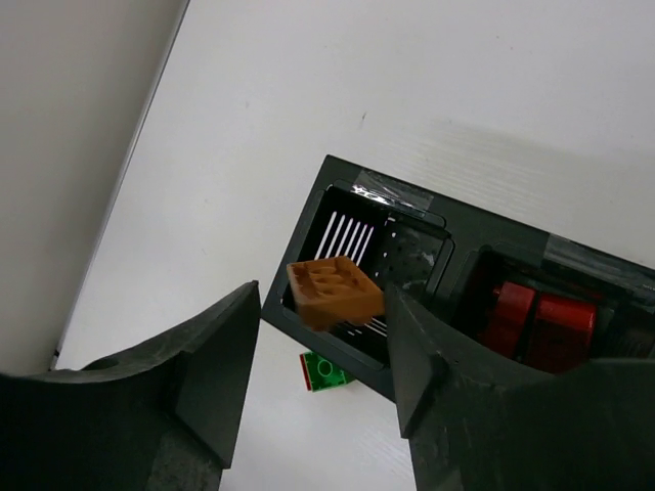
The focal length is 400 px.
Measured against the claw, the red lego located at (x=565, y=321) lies right.
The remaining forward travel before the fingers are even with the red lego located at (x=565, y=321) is 39 millimetres.
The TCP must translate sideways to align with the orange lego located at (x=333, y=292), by 4 millimetres right.
